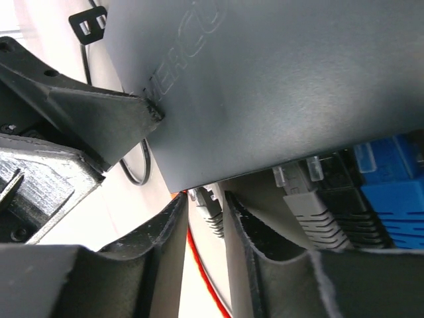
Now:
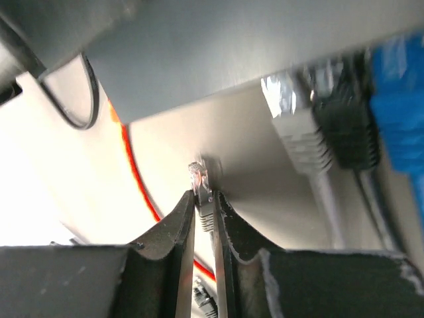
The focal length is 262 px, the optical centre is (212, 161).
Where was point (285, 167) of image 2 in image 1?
hidden
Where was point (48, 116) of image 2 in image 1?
[116, 169]
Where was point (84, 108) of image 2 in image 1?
[140, 168]
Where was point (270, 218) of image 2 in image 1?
hidden
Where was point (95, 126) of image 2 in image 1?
[147, 183]
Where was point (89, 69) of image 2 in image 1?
[144, 145]
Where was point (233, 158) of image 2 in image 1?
hidden
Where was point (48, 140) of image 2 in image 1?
[115, 187]
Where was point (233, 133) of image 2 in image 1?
hidden
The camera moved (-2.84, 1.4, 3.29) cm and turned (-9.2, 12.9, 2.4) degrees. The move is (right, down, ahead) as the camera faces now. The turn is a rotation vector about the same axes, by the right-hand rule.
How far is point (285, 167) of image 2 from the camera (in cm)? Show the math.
Match in image 1: hidden, so can't triangulate
Depth ≈ 10.8 cm
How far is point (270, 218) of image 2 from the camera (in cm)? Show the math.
Match in image 1: hidden, so can't triangulate
Depth ≈ 13.0 cm
